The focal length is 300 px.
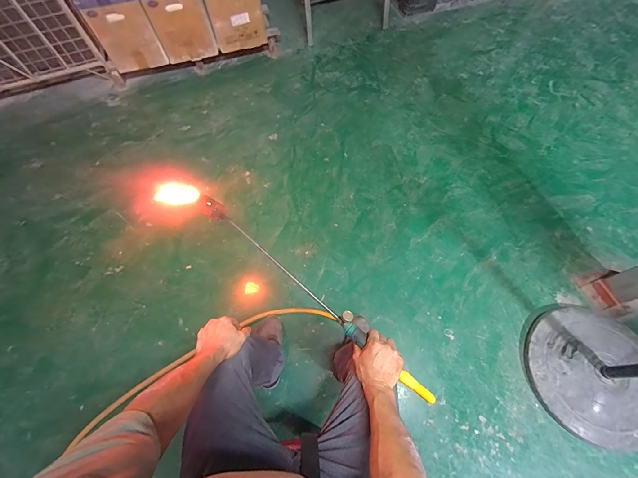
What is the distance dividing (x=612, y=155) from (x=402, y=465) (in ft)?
5.94

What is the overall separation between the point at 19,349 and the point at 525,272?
200.1cm

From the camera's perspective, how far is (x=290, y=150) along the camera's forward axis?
152.7 cm

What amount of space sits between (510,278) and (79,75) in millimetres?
2510

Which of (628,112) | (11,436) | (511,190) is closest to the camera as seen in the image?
(11,436)

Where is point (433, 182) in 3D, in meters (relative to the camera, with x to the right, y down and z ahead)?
(0.545, -0.271, 1.421)

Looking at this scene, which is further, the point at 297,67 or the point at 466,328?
the point at 297,67

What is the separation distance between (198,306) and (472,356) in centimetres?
106.5

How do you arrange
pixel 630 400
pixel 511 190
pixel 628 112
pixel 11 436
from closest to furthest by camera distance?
1. pixel 630 400
2. pixel 11 436
3. pixel 511 190
4. pixel 628 112

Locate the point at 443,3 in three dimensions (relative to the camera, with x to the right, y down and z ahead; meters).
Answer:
(0.835, -1.586, 2.005)

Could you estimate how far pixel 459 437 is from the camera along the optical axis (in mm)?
973

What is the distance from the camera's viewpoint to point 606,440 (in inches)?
36.58

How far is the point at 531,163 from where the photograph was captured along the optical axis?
1.44m

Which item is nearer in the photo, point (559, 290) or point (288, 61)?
point (559, 290)

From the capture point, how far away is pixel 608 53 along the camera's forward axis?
1.78m

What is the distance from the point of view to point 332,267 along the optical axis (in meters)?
1.25

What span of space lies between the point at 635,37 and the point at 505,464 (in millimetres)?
2539

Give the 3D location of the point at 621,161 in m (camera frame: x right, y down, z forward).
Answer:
(1.447, -0.371, 1.426)

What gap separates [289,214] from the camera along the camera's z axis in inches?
53.64

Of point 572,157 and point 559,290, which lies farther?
point 572,157

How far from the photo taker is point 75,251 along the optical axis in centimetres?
129.0

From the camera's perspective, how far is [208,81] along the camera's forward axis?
1.75m

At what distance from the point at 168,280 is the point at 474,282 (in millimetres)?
1256
